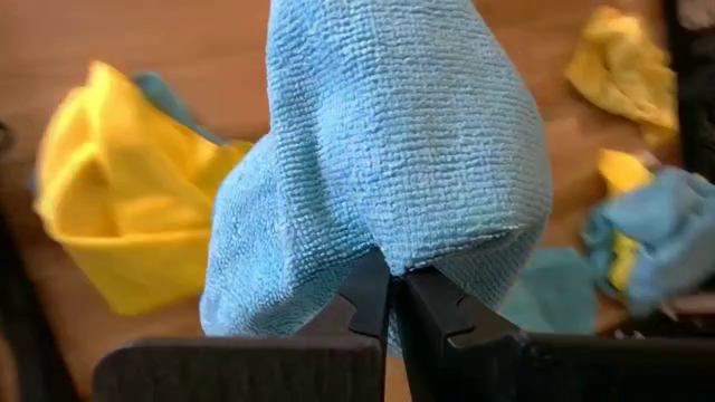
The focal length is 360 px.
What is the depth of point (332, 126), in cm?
10.2
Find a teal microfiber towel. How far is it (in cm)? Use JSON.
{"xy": [661, 213], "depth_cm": 43.9}
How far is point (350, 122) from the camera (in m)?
0.099
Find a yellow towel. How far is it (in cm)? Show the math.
Pixel: (132, 172)
Endpoints: (87, 273), (173, 121)
Span in the image = √((173 − 87)² + (273 − 121)²) = 175 px
True span ≈ 14.2 cm
Distance = focal length × true span / span in the image = 360 × 14.2 / 175 = 29.2 cm
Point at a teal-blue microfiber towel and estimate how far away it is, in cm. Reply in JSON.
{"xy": [396, 165], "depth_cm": 9.3}
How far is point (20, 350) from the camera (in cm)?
30.0
